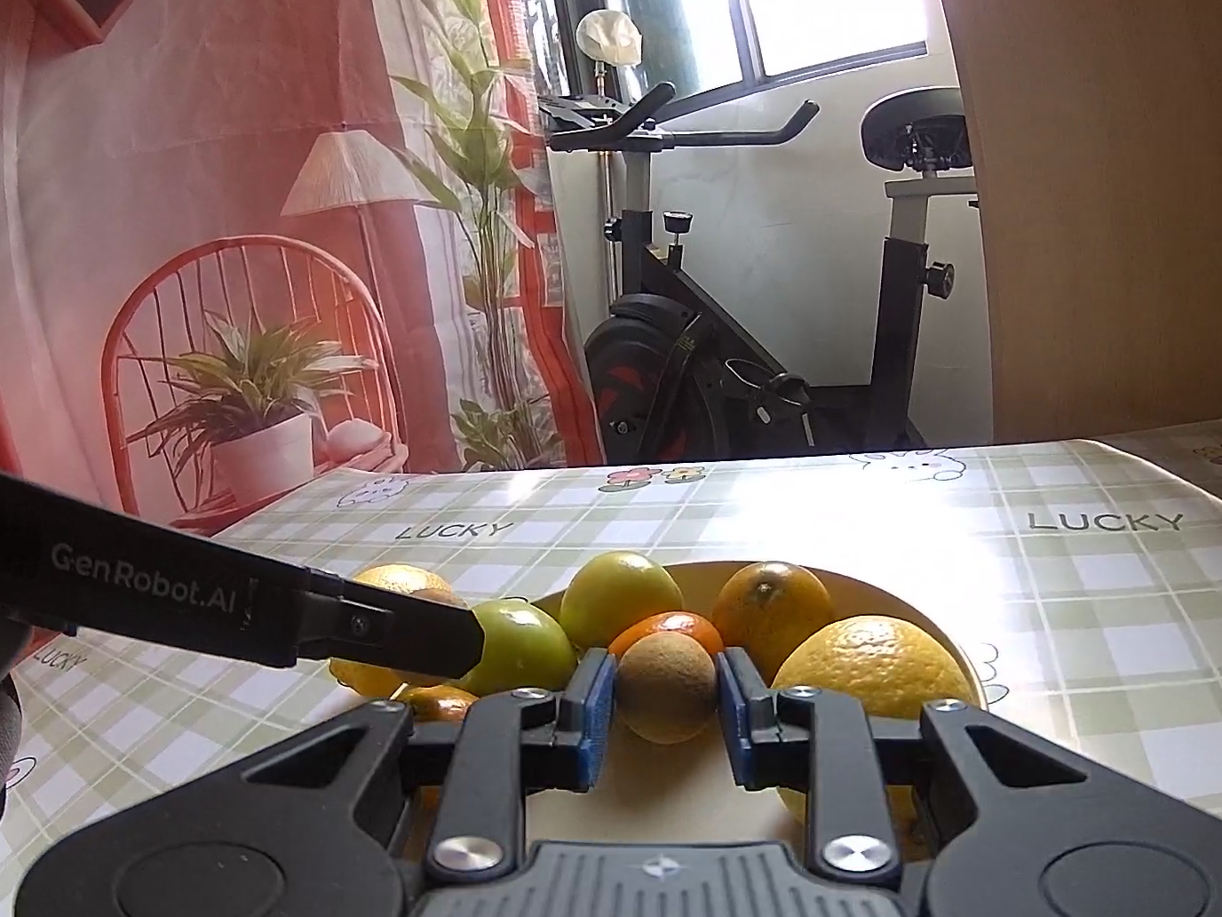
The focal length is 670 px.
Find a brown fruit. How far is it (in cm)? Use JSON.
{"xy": [663, 673], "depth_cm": 13.1}
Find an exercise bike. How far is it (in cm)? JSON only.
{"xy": [683, 385], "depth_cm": 122.0}
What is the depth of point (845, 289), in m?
1.249
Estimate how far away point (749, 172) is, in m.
1.275
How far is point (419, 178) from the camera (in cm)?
85.4
